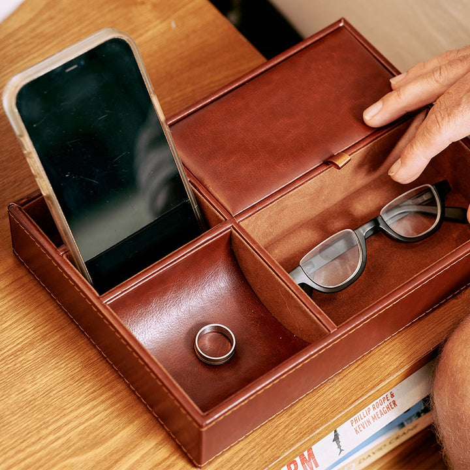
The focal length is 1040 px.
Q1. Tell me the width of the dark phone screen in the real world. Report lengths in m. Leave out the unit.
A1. 0.072

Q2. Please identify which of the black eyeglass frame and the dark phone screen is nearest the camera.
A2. dark phone screen

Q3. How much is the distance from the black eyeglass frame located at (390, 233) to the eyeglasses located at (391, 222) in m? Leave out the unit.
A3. 0.010

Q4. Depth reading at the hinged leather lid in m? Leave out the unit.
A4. 0.689

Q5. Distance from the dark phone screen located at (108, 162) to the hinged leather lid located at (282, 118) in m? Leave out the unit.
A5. 0.141

